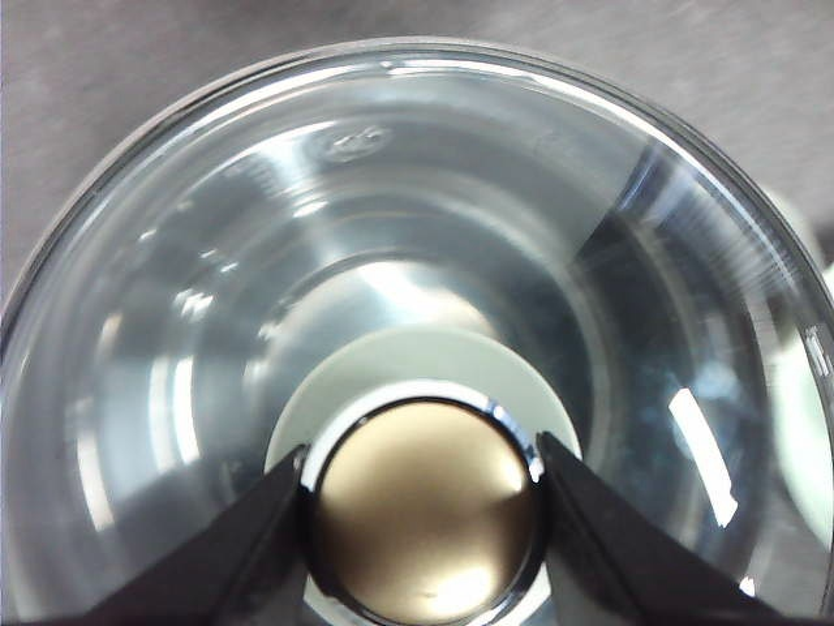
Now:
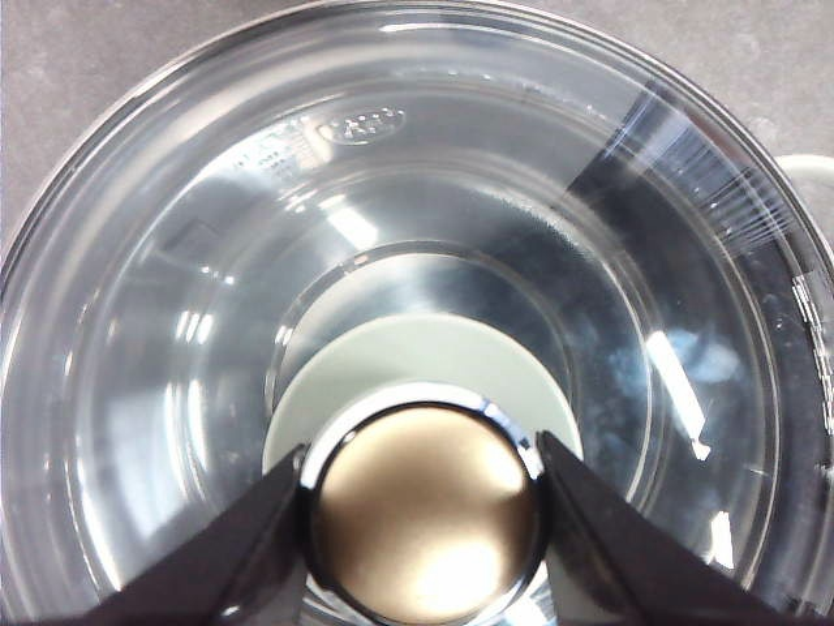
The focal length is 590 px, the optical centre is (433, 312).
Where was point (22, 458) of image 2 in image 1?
[25, 431]
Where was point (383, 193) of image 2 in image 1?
[361, 208]
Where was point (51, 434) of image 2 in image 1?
[52, 411]
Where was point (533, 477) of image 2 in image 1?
moved
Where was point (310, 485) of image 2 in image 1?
moved
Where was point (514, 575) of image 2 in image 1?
moved
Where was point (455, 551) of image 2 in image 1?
moved
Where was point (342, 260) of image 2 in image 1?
[320, 269]
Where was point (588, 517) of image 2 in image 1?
on the gripper
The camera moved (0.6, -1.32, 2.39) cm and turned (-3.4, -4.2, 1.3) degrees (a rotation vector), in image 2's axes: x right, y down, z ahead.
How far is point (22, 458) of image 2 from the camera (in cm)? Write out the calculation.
Match in image 1: (25, 431)
Lens distortion: small
With the camera's turn undone = (25, 431) rotated by (3.4, 4.2, -1.3) degrees = (92, 399)
Shift in x = 92 − 22 = 70 px
Pixels from centre = 92 − 433 = -341 px
Depth = (focal length × move right − pixels from centre × move ahead) ÷ shift = (590 × 0.6 − (-341) × 2.39) ÷ 70 = (354 − (-814.99)) ÷ 70 = 1168.99 ÷ 70 = 16.7 cm
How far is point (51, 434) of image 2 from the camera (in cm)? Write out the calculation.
Match in image 1: (52, 411)
Lens distortion: small
With the camera's turn undone = (52, 411) rotated by (3.4, 4.2, -1.3) degrees = (115, 380)
Shift in x = 115 − 51 = 64 px
Pixels from centre = 115 − 433 = -318 px
Depth = (focal length × move right − pixels from centre × move ahead) ÷ shift = (590 × 0.6 − (-318) × 2.39) ÷ 64 = (354 − (-760.02)) ÷ 64 = 1114.02 ÷ 64 = 17.4 cm
